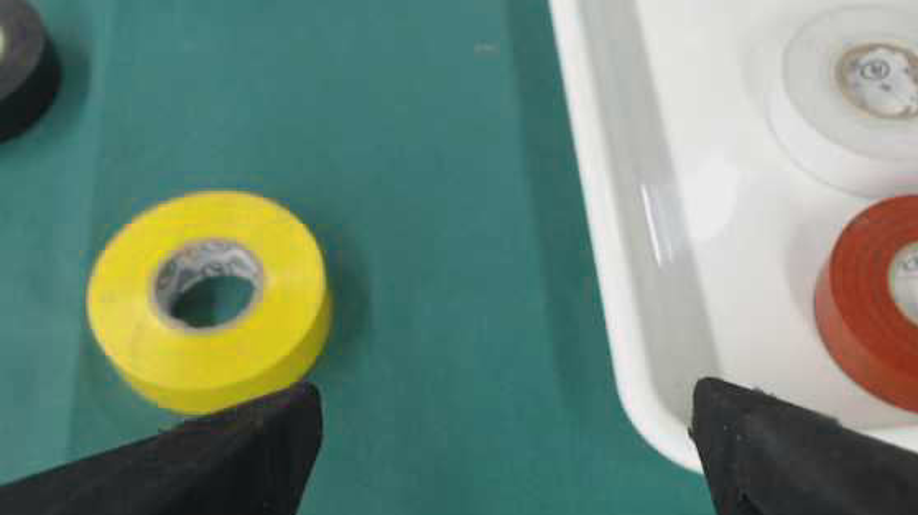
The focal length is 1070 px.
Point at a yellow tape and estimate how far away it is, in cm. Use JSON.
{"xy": [214, 232], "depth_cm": 34.2}
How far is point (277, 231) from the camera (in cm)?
34.3
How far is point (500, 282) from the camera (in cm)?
35.8
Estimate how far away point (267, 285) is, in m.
0.333
